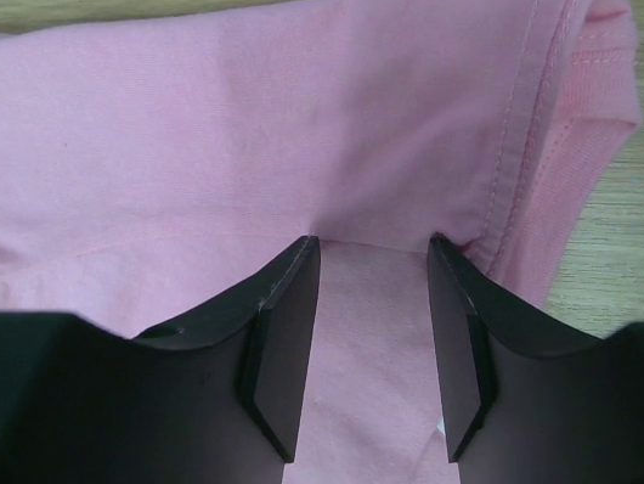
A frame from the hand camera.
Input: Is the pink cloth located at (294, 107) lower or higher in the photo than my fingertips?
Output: higher
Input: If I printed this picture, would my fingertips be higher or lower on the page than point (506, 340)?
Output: higher
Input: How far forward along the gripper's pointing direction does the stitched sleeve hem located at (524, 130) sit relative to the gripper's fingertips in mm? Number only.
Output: 16
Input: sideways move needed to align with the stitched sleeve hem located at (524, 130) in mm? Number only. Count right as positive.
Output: 43
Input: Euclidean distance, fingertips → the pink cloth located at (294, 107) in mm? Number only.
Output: 51
